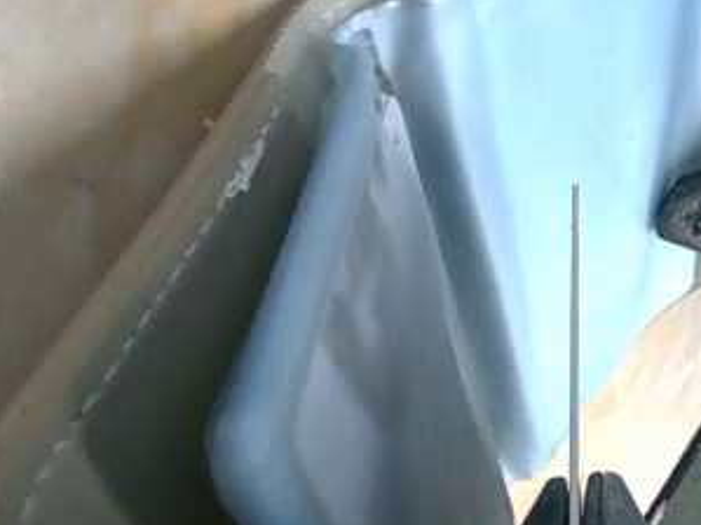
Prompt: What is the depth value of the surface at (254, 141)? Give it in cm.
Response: Maybe 11.6 centimetres.

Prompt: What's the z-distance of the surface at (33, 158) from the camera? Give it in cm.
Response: Maybe 10.4 centimetres.

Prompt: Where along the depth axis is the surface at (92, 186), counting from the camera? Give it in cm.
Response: Roughly 10.9 centimetres from the viewpoint.

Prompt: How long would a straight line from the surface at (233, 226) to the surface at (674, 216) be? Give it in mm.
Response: Around 104 millimetres, point to point.

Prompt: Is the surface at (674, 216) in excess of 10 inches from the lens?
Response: no

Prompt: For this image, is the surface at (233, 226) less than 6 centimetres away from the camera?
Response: no

